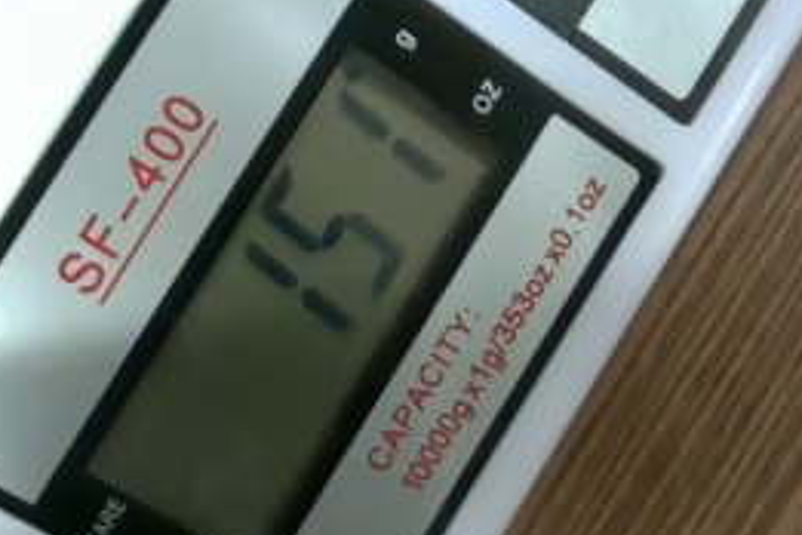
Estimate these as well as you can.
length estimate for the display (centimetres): 5.1
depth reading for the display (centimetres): 10.5
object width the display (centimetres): 1.9
